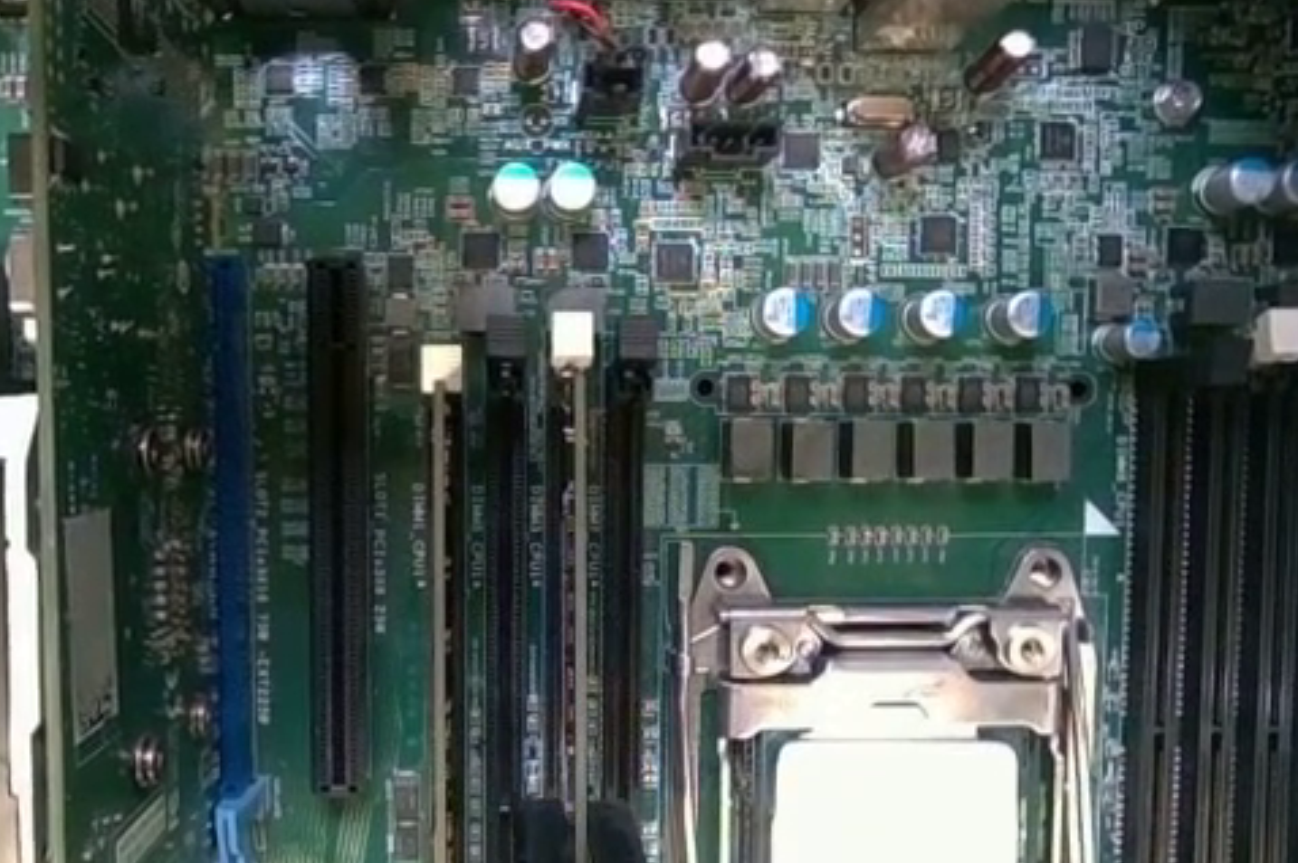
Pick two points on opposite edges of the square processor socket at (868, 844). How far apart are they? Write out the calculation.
Actual size ≈ 4.4 cm
Opposite edges: (772, 843), (1019, 846)
Size in the image = sqrt((1019 - 772)^2 + (846 - 843)^2) = 247 px
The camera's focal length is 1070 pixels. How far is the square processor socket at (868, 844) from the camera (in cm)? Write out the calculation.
Distance from the camera = focal length * actual size / size in the image = 1070 * 4.4 / 247 = 19.1 cm
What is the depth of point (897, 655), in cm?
18.4
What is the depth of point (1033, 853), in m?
0.186
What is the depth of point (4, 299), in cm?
18.1
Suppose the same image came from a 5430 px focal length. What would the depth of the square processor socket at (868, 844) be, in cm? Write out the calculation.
Distance from the camera = focal length * actual size / size in the image = 5430 * 4.4 / 247 = 96.7 cm
